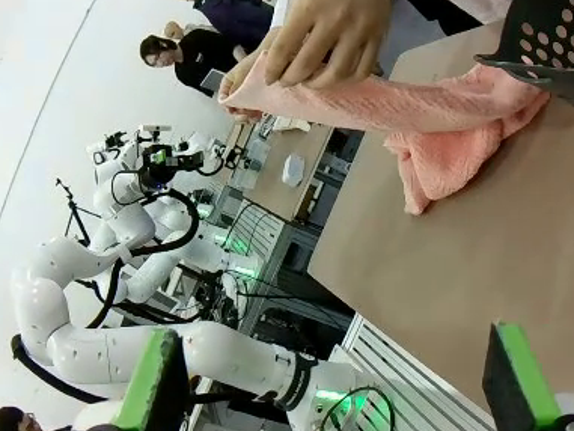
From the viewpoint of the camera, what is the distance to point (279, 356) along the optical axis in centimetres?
109.9

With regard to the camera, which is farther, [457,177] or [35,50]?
[35,50]

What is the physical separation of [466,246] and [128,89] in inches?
130.52

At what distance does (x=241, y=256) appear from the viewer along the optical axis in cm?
257.9

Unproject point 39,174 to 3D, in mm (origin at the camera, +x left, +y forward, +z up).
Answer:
(1751, 3570, 278)

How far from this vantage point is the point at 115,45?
11.614ft

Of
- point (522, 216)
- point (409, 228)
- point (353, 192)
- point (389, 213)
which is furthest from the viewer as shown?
point (353, 192)

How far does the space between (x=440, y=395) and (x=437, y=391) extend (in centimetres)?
1.5

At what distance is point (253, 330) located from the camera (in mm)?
2354

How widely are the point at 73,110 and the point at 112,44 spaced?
53.6 centimetres

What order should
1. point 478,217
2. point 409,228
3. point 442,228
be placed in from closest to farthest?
point 478,217, point 442,228, point 409,228

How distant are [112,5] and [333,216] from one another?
294.9 cm

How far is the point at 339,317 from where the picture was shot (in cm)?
243.7

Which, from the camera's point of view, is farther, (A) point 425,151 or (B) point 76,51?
(B) point 76,51

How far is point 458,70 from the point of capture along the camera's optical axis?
97.4 centimetres

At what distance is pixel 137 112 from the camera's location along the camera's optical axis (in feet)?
12.078

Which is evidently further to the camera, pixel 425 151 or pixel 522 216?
pixel 425 151

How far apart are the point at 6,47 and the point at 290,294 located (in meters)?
2.666

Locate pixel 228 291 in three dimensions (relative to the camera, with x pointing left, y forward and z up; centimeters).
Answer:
(26.1, 238.3, -33.7)

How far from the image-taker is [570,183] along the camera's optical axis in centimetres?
59.9

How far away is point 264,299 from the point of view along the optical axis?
2263 millimetres

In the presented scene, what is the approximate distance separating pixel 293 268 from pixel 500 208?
5.690 ft

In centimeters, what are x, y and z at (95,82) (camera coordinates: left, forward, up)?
(134.3, 355.5, 91.6)
